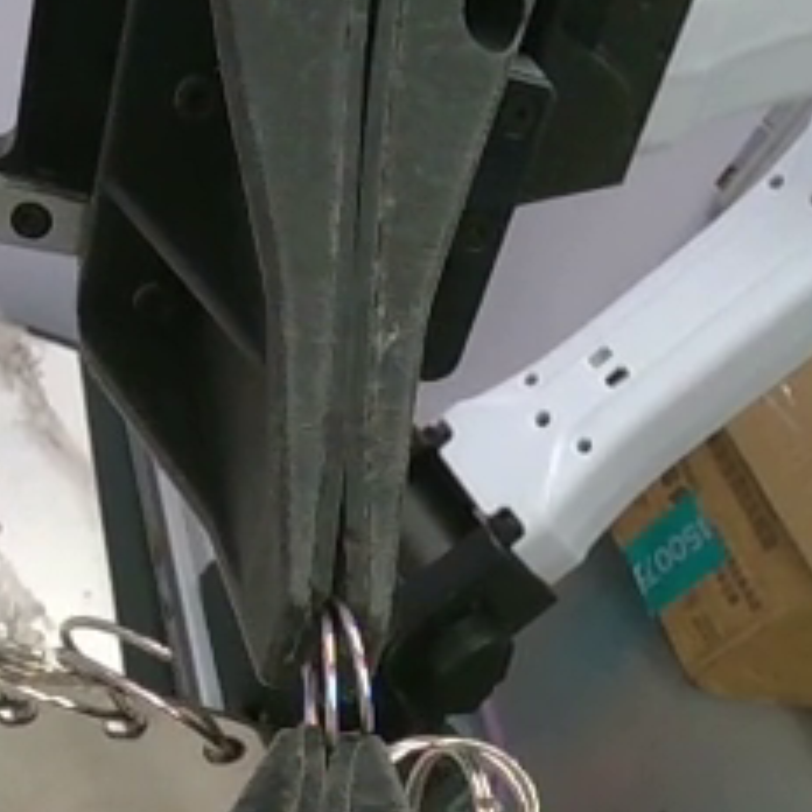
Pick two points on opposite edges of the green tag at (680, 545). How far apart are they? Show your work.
True size ~ 5.6 cm
Edge pixels: (639, 577), (709, 525)
Size in the image = sqrt((709 - 639)**2 + (577 - 525)**2) = 87 px
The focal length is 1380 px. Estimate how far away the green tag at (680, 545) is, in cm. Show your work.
Distance = focal length * true size / size in the image = 1380 * 5.6 / 87 = 88.8 cm
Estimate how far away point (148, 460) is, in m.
0.68
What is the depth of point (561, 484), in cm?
48.4
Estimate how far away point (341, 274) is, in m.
0.15
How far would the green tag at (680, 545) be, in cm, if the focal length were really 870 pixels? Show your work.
Distance = focal length * true size / size in the image = 870 * 5.6 / 87 = 56.0 cm
